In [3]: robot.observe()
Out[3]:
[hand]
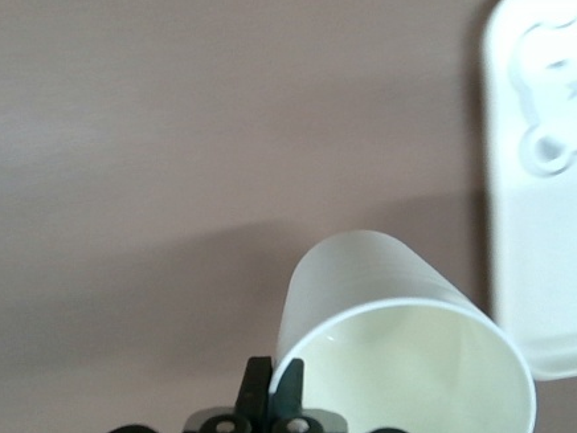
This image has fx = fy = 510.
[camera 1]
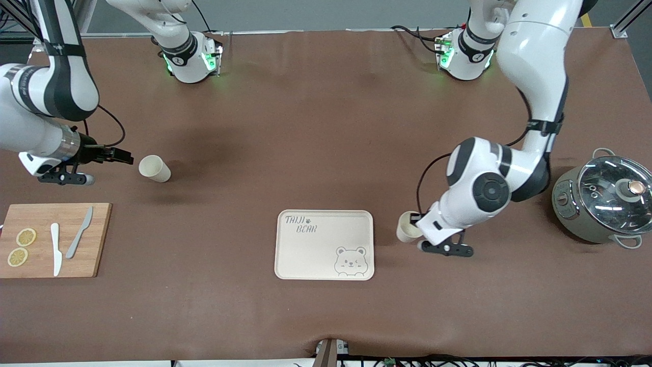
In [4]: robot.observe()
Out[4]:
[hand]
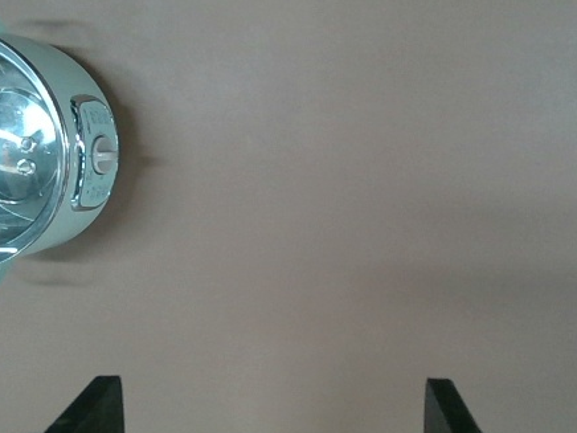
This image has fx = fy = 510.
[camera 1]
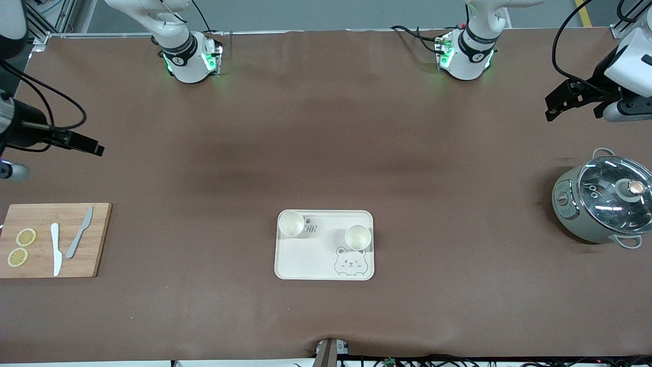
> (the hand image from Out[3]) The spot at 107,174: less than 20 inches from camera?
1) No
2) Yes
2) Yes
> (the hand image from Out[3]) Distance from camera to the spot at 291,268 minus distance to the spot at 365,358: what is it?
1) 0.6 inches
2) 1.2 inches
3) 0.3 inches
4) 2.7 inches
4) 2.7 inches
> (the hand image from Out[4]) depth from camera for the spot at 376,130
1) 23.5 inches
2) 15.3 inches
1) 23.5 inches
